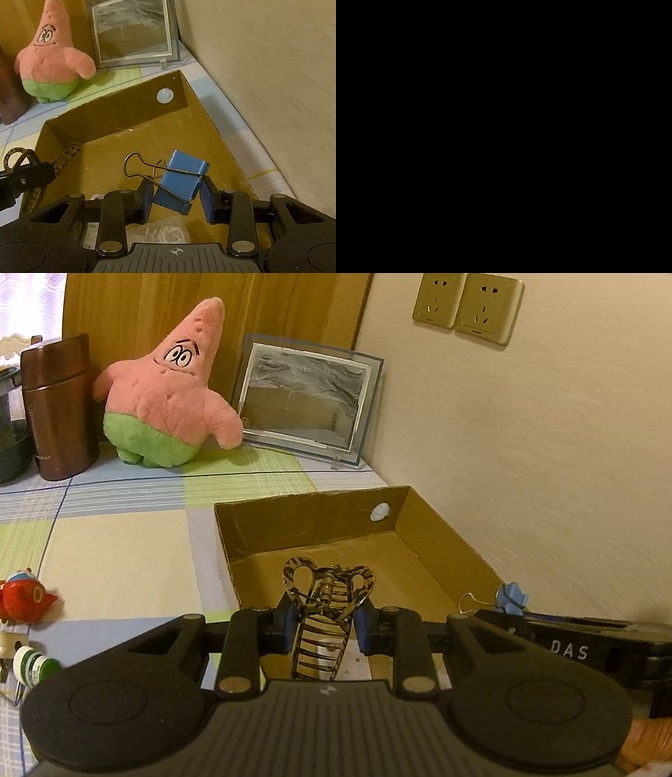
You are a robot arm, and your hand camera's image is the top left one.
[INFO] the box at [117, 111] camera range: 31.8 cm
[INFO] farther item, the blue binder clip at [181, 181] vs pixel [217, 165]: pixel [217, 165]
[INFO] pixel [12, 31] depth estimate: 43.5 cm
[INFO] lens-to-pixel [177, 156] distance: 13.8 cm
[INFO] range to pixel [301, 125]: 16.5 cm
[INFO] camera depth of pixel [231, 201]: 9.4 cm
[INFO] pixel [157, 81] depth from viewpoint: 30.6 cm
[INFO] direct distance the box at [117, 111]–the blue binder clip at [181, 181]: 21.2 cm
